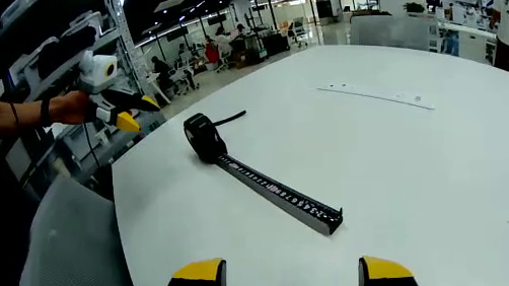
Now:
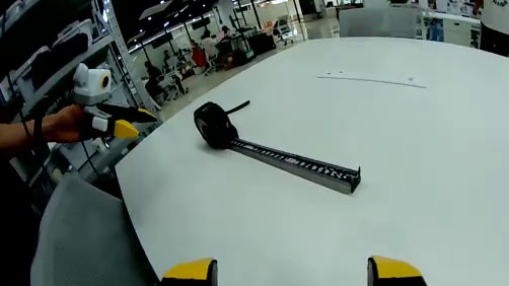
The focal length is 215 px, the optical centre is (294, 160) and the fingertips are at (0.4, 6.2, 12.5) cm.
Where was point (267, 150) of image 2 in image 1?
[251, 172]
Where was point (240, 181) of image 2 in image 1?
[221, 202]
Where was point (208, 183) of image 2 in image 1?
[194, 198]
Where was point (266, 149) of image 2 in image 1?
[250, 171]
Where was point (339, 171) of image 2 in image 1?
[319, 209]
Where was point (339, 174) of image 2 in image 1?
[319, 212]
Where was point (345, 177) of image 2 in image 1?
[325, 217]
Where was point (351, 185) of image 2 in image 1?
[329, 227]
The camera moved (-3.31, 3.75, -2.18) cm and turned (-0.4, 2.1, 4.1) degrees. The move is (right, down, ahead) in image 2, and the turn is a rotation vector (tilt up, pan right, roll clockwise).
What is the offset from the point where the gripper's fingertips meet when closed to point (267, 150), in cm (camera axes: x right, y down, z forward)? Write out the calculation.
Same point in image 1: (251, 172)
Lens distortion: small
Corrected for the turn = (251, 172) rotated by (0.4, -2.1, -4.1) degrees = (244, 174)
Shift in y = 174 - 150 = 24 px
Pixels from centre = 174 - 160 = 14 px
Depth = (focal length * move down - pixels from centre * move ahead) / shift = (215 * 3.75 - 14 * (-2.18)) / 24 = (806.25 - (-30.52)) / 24 = 836.77 / 24 = 34.9 cm
Right of the camera = (x - centre x) * depth / focal length = (267 - 294) * 34.9 / 215 = -4.4 cm
Down from the camera = (y - centre y) * depth / focal length = (150 - 160) * 34.9 / 215 = -1.6 cm
From the fingertips = (right, down, depth) - fingertips = (-4.4, -1.6, 34.9) - (0.4, 6.2, 12.5) = (-4.8, -7.8, 22.4) cm
Would the fingertips close on that exact spot? no
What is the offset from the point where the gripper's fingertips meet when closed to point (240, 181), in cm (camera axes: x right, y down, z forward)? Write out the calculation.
Same point in image 1: (221, 202)
Lens distortion: too large to triangulate
Depth ≈ 32.2 cm
Right of the camera = (x - centre x) * depth / focal length = (240 - 294) * 32.2 / 215 = -8.1 cm
Down from the camera = (y - centre y) * depth / focal length = (181 - 160) * 32.2 / 215 = 3.1 cm
From the fingertips = (right, down, depth) - fingertips = (-8.1, 3.1, 32.2) - (0.4, 6.2, 12.5) = (-8.5, -3.1, 19.7) cm
Would the fingertips close on that exact spot? no
